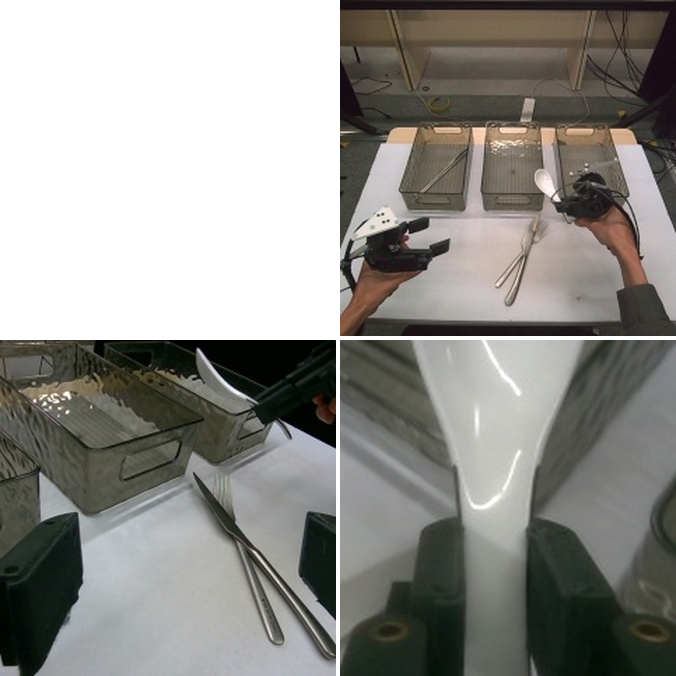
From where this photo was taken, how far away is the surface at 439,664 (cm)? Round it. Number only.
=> 7
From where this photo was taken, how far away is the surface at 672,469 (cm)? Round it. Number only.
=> 23
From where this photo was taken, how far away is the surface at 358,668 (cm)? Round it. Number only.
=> 6
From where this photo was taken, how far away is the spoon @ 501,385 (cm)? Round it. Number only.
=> 9
